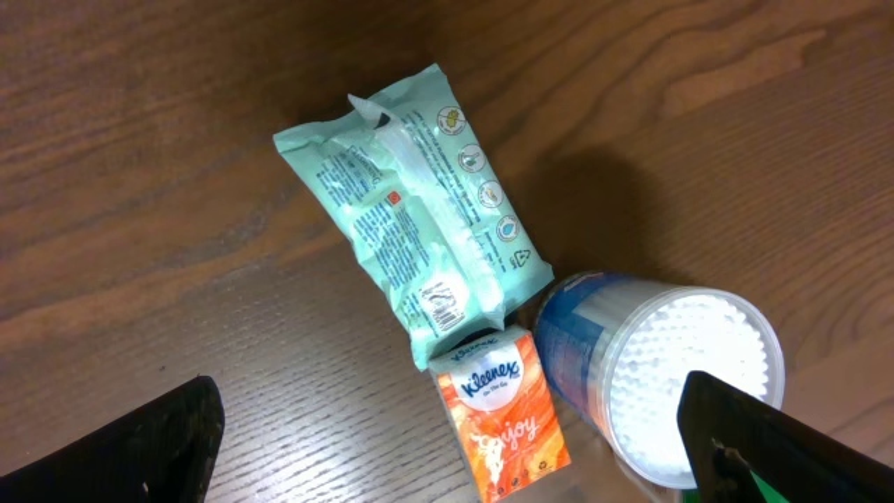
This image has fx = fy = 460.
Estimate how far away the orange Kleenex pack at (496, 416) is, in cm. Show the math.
Actual size ≈ 5.1 cm
Edge pixels: (457, 432), (551, 395)
Size in the image = √((551 − 457)² + (432 − 395)²) = 101 px
Depth = focal length × actual size ÷ size in the image = 460 × 5.1 ÷ 101 = 23.2 cm
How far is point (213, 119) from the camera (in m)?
0.210
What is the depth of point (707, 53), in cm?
25.7
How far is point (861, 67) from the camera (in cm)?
27.9
